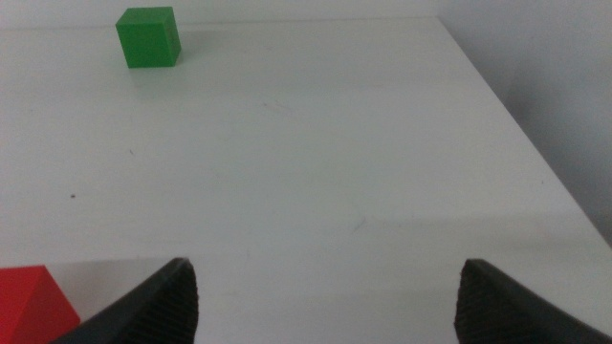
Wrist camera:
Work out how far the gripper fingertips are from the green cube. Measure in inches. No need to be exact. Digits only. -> 16
